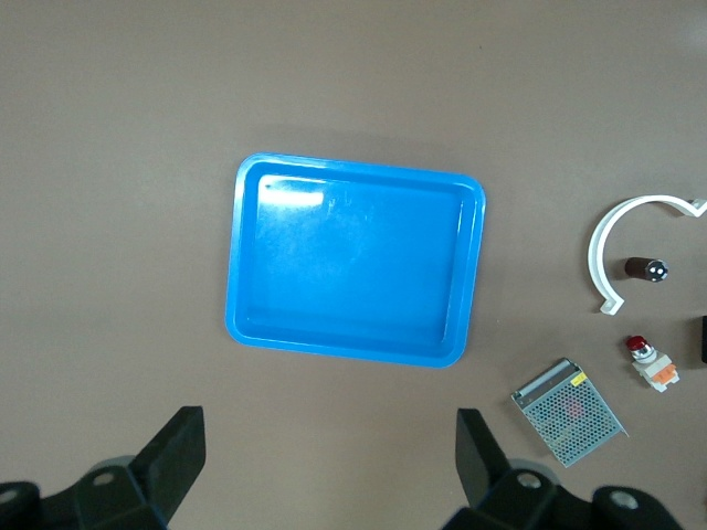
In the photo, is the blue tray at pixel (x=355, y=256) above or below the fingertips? In the photo, the blue tray at pixel (x=355, y=256) is above the fingertips.
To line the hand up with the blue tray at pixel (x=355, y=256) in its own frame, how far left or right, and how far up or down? To line the gripper up with the blue tray at pixel (x=355, y=256) in its own frame, it should move 0.7 cm right and 4.2 cm up.
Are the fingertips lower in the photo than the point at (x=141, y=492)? No.
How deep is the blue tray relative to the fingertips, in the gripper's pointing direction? The approach depth from the fingertips to the blue tray is about 44.7 cm.
